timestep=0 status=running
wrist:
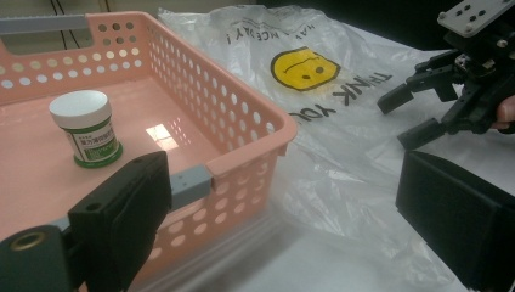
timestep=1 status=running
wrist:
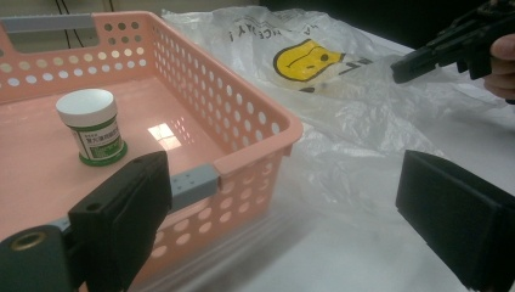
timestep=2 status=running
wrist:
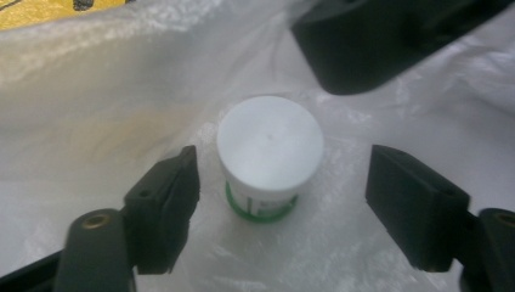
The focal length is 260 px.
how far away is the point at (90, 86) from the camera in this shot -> approx. 150mm
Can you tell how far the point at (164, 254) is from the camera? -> approx. 68mm
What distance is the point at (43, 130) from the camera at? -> approx. 141mm
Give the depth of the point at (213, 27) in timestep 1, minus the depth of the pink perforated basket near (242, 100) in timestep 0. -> 168mm
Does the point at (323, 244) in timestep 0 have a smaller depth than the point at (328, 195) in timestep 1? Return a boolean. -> true
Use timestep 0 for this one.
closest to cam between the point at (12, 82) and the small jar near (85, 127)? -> the small jar near (85, 127)
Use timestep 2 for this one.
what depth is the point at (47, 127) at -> approx. 142mm
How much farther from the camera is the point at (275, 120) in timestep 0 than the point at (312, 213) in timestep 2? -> 35mm
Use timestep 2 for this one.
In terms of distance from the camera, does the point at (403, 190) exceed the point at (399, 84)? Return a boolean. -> false
